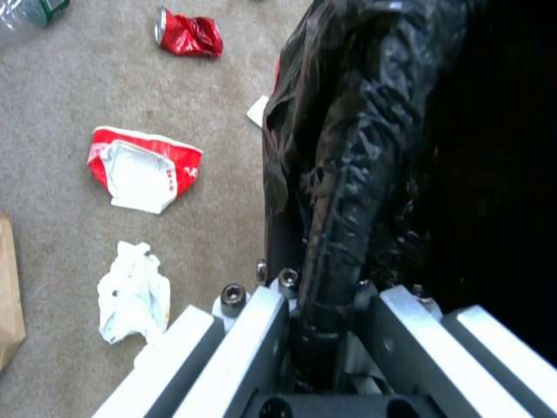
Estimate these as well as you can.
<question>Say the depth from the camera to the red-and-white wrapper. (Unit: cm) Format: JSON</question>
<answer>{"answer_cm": 41.4}</answer>
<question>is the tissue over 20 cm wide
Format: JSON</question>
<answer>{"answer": false}</answer>
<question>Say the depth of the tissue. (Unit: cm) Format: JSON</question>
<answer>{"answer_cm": 37.0}</answer>
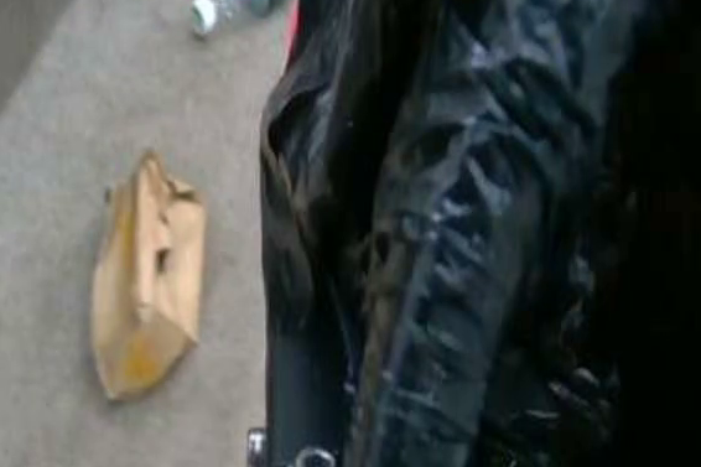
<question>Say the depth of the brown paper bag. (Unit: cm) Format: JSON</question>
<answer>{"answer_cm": 53.1}</answer>
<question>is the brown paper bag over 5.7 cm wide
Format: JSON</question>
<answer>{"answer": true}</answer>
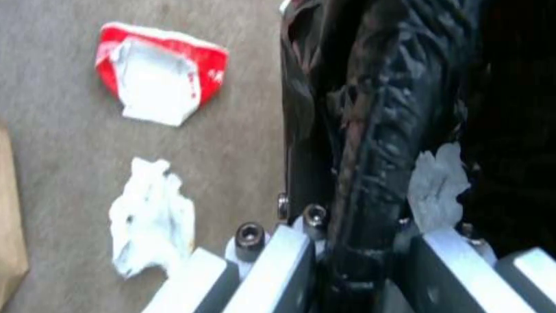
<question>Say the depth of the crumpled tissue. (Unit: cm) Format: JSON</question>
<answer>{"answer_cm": 37.0}</answer>
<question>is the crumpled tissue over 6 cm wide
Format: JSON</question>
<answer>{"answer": true}</answer>
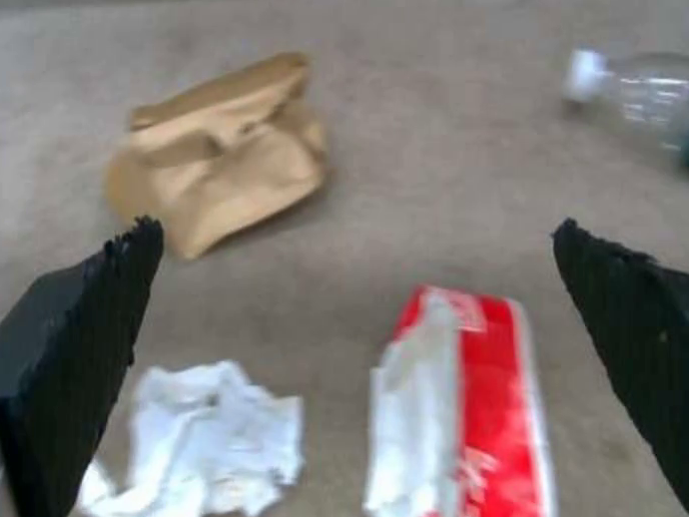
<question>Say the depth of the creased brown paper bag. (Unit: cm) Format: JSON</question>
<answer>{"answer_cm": 36.5}</answer>
